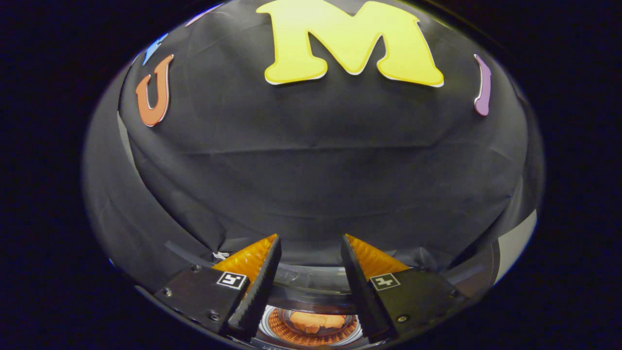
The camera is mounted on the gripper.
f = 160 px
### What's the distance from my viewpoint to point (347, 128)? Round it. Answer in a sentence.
That's 31cm.

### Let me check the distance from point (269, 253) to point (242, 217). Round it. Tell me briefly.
Looks like 60cm.

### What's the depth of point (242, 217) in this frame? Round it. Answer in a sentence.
I'd say 61cm.

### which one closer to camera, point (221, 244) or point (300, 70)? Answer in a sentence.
The closer one is point (300, 70).

